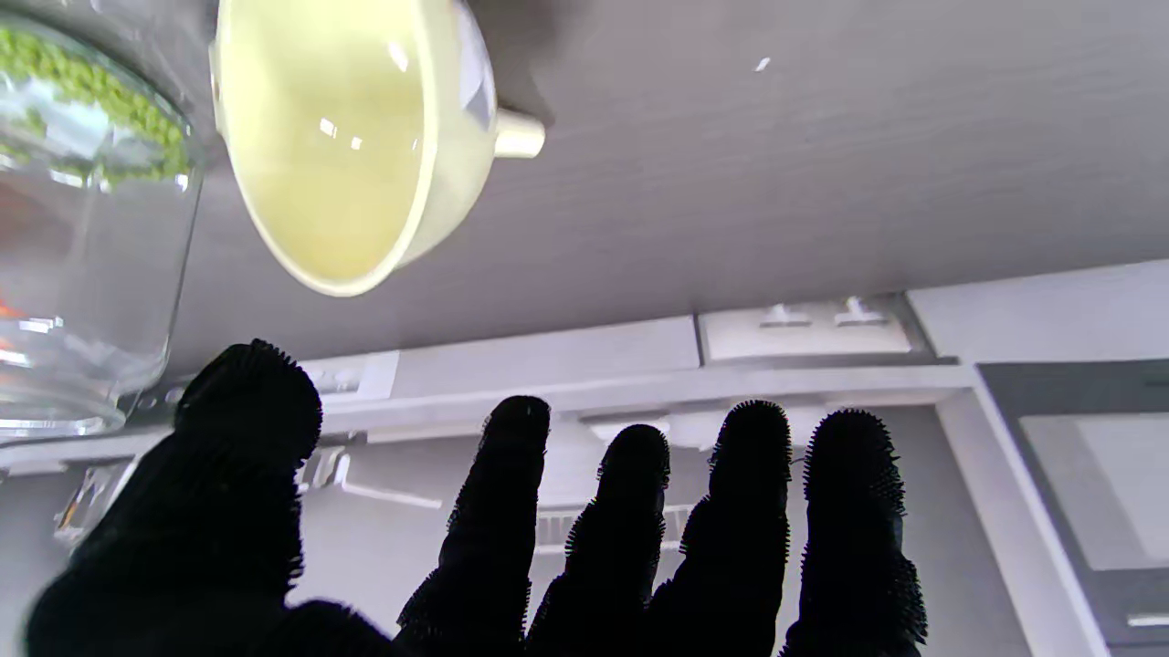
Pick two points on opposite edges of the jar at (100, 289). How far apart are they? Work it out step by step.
Physical size ≈ 15.0 cm
Endpoints: (100, 53), (100, 432)
Apparent size = 432 - 53 = 379 px
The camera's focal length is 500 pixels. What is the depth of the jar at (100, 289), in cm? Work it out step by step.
Distance from the camera = focal length × physical size / apparent size = 500 × 15.0 / 379 = 19.8 cm
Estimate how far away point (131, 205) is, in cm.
20.7
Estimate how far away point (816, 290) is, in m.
0.453
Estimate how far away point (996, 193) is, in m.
0.318
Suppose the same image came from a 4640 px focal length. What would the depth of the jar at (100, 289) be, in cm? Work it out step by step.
Distance from the camera = focal length × physical size / apparent size = 4640 × 15.0 / 379 = 183.6 cm
